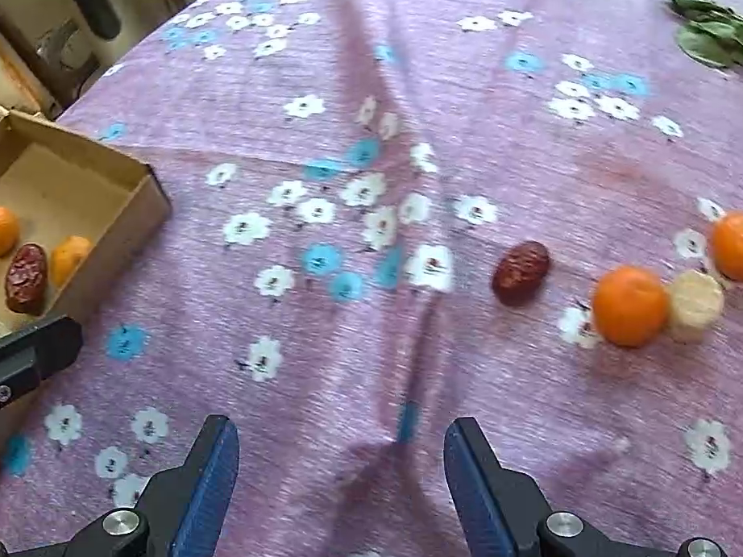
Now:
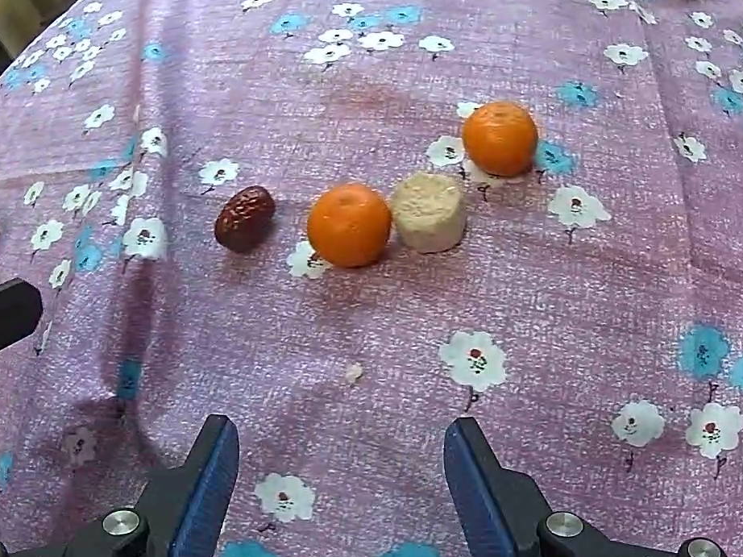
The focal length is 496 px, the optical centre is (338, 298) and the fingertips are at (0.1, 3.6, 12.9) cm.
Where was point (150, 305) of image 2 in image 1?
[434, 342]
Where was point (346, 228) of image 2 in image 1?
[637, 311]
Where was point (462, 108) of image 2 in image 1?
[703, 204]
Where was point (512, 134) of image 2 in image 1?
out of view
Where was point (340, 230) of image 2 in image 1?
[630, 312]
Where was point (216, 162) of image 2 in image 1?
[470, 198]
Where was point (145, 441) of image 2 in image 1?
[417, 495]
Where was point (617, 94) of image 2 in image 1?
out of view
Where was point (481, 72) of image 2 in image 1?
[709, 168]
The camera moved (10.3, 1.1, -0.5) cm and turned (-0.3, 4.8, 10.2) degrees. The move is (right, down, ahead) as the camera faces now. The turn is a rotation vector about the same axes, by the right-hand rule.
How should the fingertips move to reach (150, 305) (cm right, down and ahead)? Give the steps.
Match in image 1: (434, 342)
Lens distortion: small
Without the rotation = (434, 342) rotated by (0.3, -4.8, -10.2) degrees = (398, 325)
Disparity in x = 398 - 150 = 248 px
Pixels from centre = 398 - 338 = 60 px
Depth = (focal length · move right - pixels from centre · move ahead) / disparity = (496 · 10.3 - 60 · (-0.5)) / 248 = (5108.8 - (-30)) / 248 = 5138.8 / 248 = 20.7 cm
Right of the camera ≈ -8.3 cm
Down from the camera ≈ 0.3 cm
Offset = (right, down, depth) - fingertips = (-8.3, 0.3, 20.7) - (0.1, 3.6, 12.9) = (-8.4, -3.3, 7.8) cm
Between the fingers? no
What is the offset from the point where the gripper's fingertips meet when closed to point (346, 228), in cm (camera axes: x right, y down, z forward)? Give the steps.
Match in image 1: (637, 311)
Lens distortion: too large to triangulate
Depth by eye ≈ 19.0 cm
Right of the camera = (x - centre x) · depth / focal length = (346 - 338) · 19.0 / 496 = 0.3 cm
Down from the camera = (y - centre y) · depth / focal length = (228 - 298) · 19.0 / 496 = -2.7 cm
Offset = (right, down, depth) - fingertips = (0.3, -2.7, 19.0) - (0.1, 3.6, 12.9) = (0.2, -6.3, 6.1) cm
Between the fingers? no
